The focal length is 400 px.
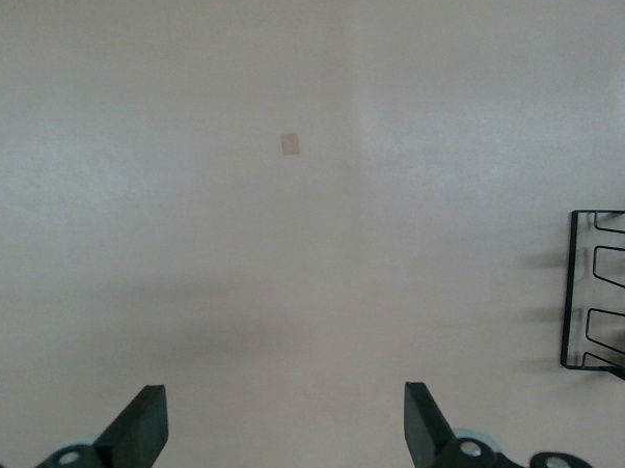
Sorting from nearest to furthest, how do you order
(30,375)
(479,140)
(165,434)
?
(165,434), (479,140), (30,375)

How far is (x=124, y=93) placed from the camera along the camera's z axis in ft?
1.861

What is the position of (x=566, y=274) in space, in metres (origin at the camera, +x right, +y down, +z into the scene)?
(0.359, 0.057, 0.563)

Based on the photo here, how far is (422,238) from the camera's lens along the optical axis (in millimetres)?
567

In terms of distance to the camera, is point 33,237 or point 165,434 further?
point 33,237

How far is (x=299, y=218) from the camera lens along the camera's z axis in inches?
22.46

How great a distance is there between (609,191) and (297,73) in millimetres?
464

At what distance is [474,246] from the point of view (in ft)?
1.854

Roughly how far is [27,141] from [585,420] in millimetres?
901

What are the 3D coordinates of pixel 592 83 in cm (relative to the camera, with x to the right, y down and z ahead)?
(38.1, -20.5, 54.6)

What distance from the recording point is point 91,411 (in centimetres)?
59.8

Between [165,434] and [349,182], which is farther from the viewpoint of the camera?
[349,182]

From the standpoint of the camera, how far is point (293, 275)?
1.889 ft

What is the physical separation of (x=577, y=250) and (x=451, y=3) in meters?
0.384

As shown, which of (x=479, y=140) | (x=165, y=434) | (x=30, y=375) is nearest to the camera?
(x=165, y=434)

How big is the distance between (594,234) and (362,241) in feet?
1.063

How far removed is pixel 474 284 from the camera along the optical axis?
0.568 metres

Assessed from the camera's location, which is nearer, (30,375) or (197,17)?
(197,17)

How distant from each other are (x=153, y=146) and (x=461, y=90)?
1.436ft

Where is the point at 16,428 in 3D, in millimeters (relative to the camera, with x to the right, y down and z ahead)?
(-450, 295, 603)

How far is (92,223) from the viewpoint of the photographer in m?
0.581

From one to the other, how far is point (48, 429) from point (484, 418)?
0.653 meters

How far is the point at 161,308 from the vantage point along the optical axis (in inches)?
23.04
